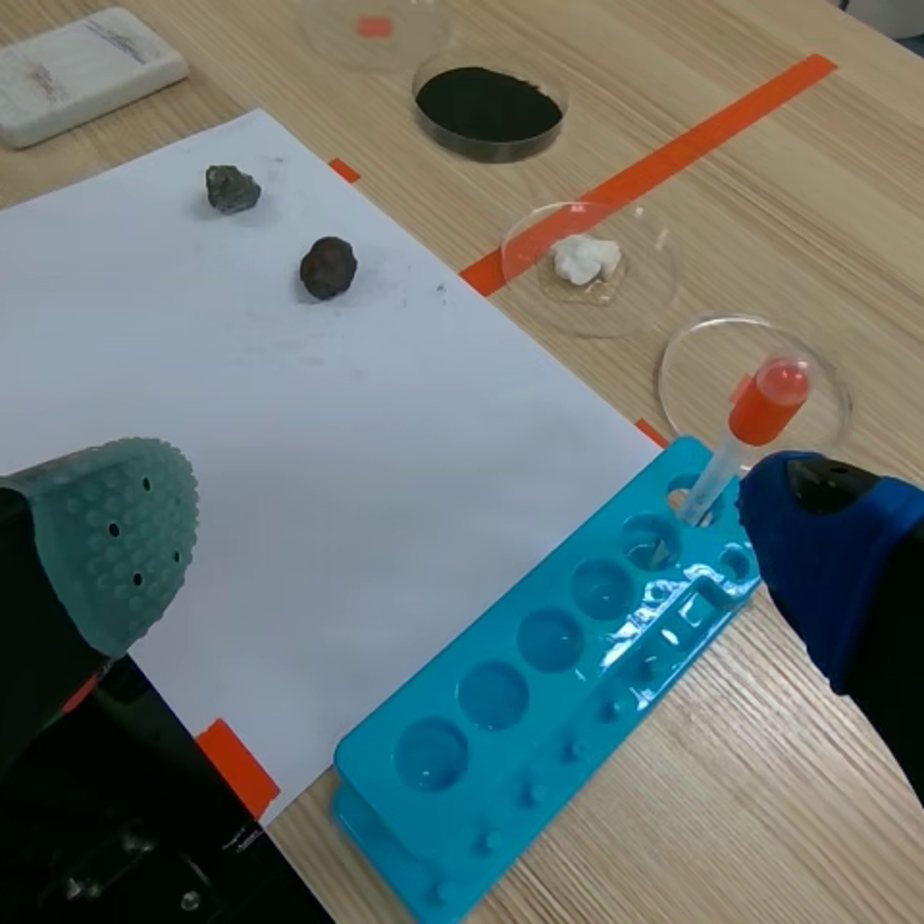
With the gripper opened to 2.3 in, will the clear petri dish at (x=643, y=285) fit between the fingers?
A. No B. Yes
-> A
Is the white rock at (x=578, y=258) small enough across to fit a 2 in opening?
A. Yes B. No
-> A
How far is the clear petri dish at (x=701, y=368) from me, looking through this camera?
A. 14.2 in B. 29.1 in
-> A
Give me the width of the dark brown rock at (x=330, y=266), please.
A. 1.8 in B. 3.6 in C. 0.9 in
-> C
